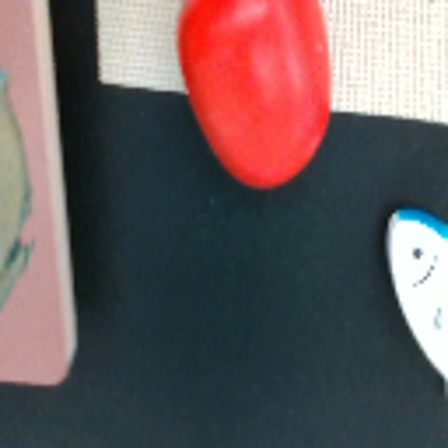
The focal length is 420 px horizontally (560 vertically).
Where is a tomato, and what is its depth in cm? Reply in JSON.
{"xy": [257, 75], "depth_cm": 14.6}
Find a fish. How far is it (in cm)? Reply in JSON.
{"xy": [414, 239], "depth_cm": 19.1}
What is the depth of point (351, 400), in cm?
23.3
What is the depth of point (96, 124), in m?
0.178
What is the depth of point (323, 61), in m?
0.155
